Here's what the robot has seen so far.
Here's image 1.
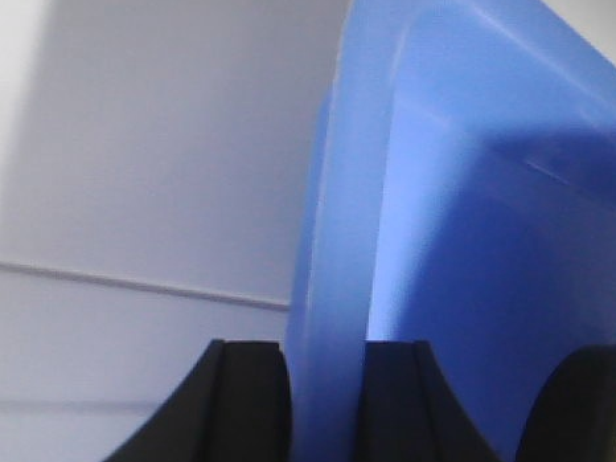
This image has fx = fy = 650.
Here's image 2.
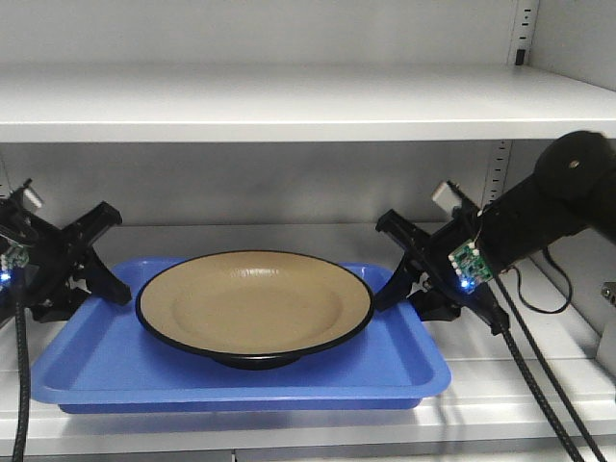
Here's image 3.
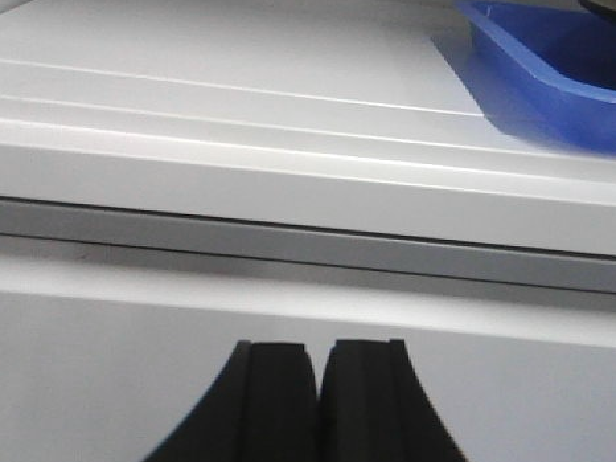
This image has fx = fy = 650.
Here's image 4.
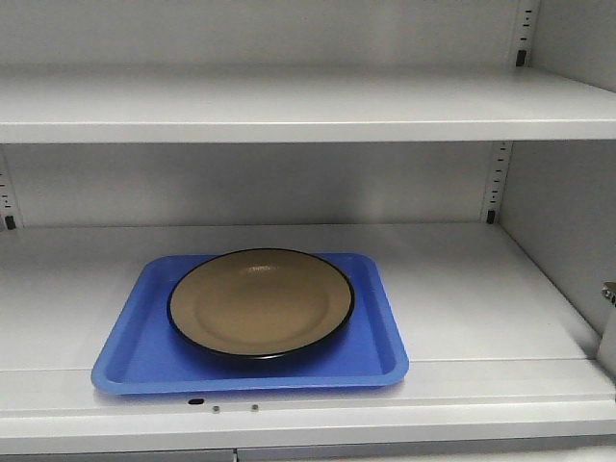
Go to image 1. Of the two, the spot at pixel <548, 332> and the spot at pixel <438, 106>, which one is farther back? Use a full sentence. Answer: Ranking the spot at pixel <548, 332> and the spot at pixel <438, 106> by depth, the farther comes out as the spot at pixel <548, 332>.
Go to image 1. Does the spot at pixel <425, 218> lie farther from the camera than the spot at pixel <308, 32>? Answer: No
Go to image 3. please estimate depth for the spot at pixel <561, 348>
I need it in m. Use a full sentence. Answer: The z-distance from the camera to the spot at pixel <561, 348> is 0.300 m.
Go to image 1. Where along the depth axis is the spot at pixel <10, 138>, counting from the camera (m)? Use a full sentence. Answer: The spot at pixel <10, 138> sits 0.189 m from the camera.
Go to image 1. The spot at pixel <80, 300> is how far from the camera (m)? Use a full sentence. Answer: Seen from the camera, the spot at pixel <80, 300> lies at a depth of 0.207 m.
